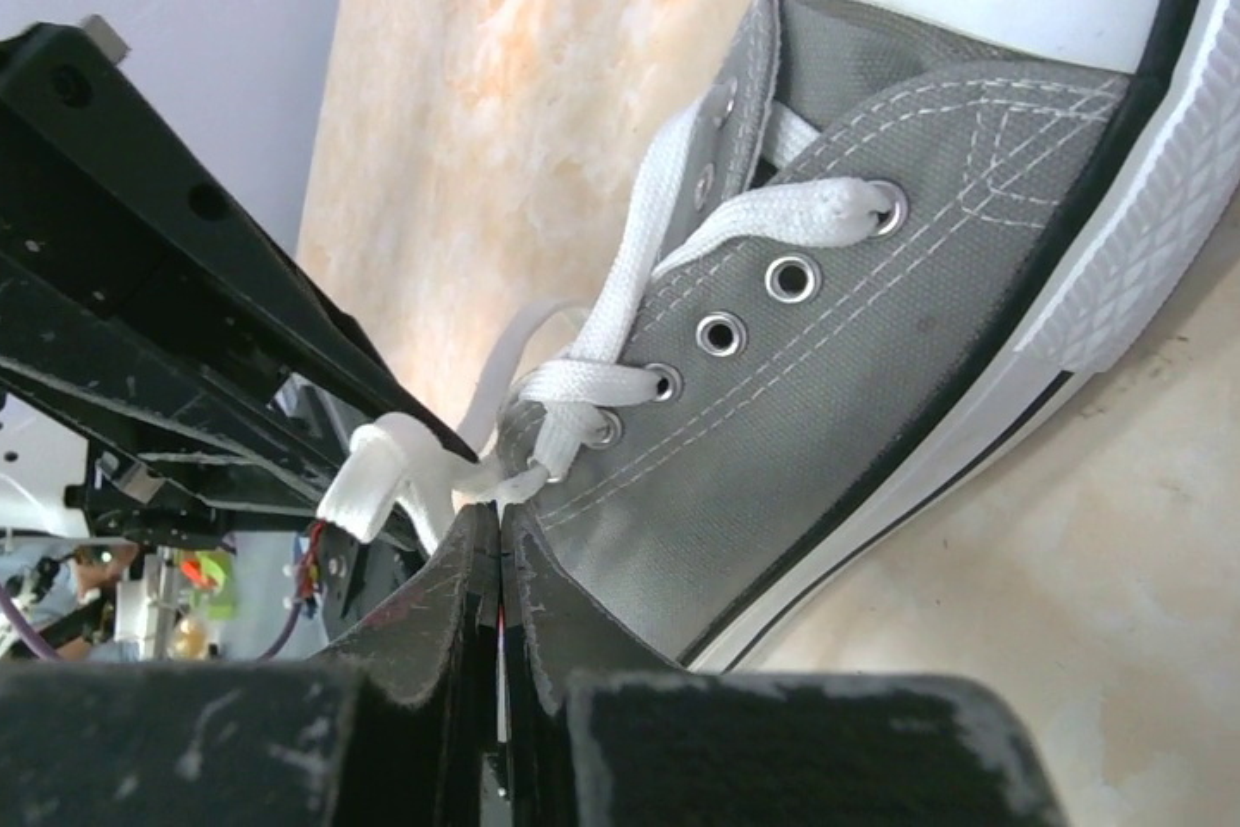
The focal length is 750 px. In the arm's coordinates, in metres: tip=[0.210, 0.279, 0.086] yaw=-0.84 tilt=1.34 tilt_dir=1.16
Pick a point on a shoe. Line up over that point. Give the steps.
Shoe: pixel (936, 185)
Going straight down, the gripper lands at: (614, 526)
Error right in the picture ≈ 0.076 m
Error up in the picture ≈ 0.046 m
Picture right, in the arm's axes = (cos(yaw), sin(yaw)) = (cos(-0.84), sin(-0.84)) = (0.667, -0.745)
Picture up, in the arm's axes = (-sin(yaw), cos(yaw)) = (0.745, 0.667)
Move = error right × picture right + error up × picture up = 0.076 × (0.667, -0.745) + 0.046 × (0.745, 0.667) = (0.085, -0.026) m
Target = tip + move = (0.210, 0.279) + (0.085, -0.026) = (0.295, 0.253) m
Distance to move = √(0.085² + (-0.026)²) = 0.089 m
Already lined up (within 0.02 m)? 0.089 ≥ 0.02, so no
